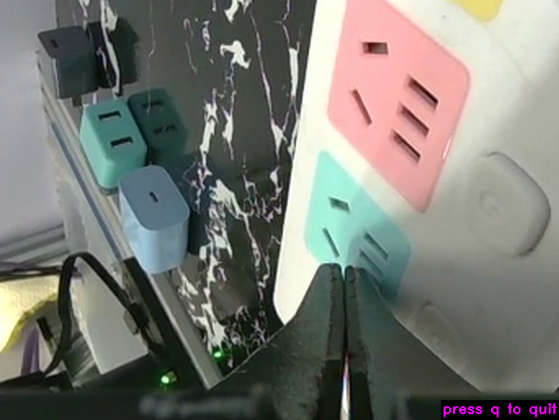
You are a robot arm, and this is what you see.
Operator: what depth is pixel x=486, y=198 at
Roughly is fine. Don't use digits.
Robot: four inches
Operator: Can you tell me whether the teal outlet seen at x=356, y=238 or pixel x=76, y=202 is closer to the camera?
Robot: the teal outlet seen at x=356, y=238
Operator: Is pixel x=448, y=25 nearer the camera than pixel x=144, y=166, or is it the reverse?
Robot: pixel x=448, y=25
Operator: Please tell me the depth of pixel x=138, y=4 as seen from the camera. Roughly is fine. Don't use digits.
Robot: twelve inches
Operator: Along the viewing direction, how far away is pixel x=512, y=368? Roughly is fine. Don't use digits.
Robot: four inches
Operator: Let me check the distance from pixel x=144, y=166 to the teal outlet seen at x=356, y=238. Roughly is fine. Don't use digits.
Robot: ten inches
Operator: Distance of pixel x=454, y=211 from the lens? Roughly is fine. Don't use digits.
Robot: four inches
